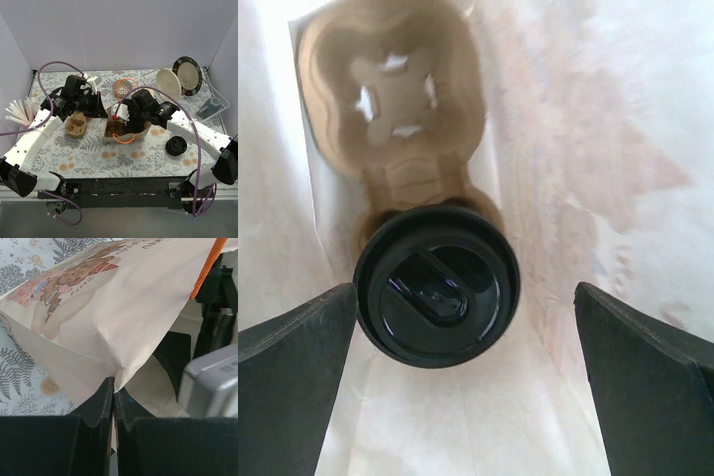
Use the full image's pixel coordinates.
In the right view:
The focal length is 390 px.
what depth is the spot at pixel 612,370 at
In cm, please. Round it. Answer in a sentence.
In camera coordinates, the spot at pixel 612,370 has a depth of 11 cm.

distance camera the spot at pixel 638,377
In cm, please. Round it. Answer in a sentence.
Looking through the camera, the spot at pixel 638,377 is about 9 cm away.

What's the distance to the spot at pixel 340,319 from the camera position? In cm, please. Round it. Answer in a sentence.
The distance between the camera and the spot at pixel 340,319 comes out to 13 cm.

Is the spot at pixel 688,403 nearer to the camera than the spot at pixel 303,359, or the other way round? Answer in a sentence.
Weighing the spot at pixel 303,359 against the spot at pixel 688,403 for camera distance, the nearer is the spot at pixel 688,403.

How far off is the spot at pixel 244,396 from whoever took this picture? In cm, please. Round it. Answer in a sentence.
The spot at pixel 244,396 lies at roughly 7 cm from the camera.

Checking: how far is the spot at pixel 340,319 from the spot at pixel 303,359? In cm, please. Round it. Answer in a sentence.
The real-world distance between the spot at pixel 340,319 and the spot at pixel 303,359 is approximately 3 cm.

